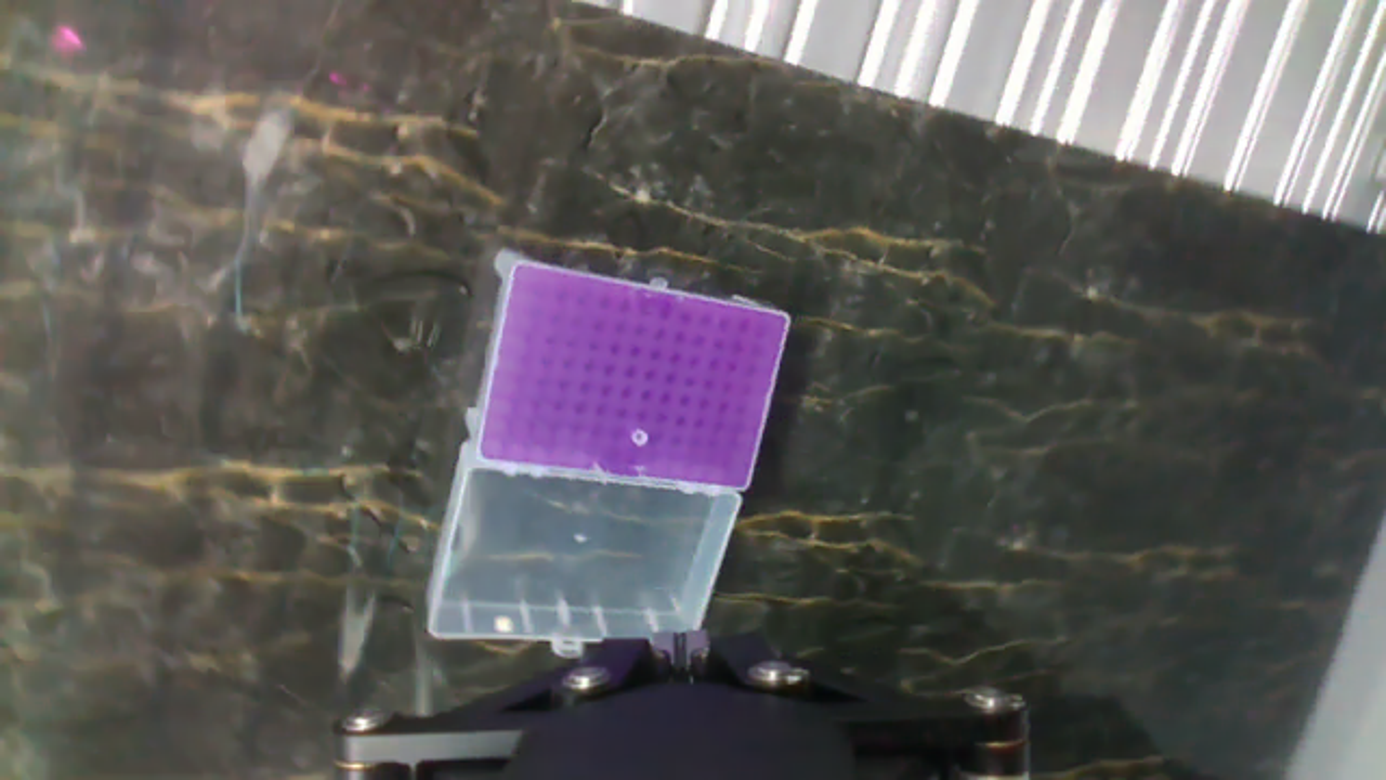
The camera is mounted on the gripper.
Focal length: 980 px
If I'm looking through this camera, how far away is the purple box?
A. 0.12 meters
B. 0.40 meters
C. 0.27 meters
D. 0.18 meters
B

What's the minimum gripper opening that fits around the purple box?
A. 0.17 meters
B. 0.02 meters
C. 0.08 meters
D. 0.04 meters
C

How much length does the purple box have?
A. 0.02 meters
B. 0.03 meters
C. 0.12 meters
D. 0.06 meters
C

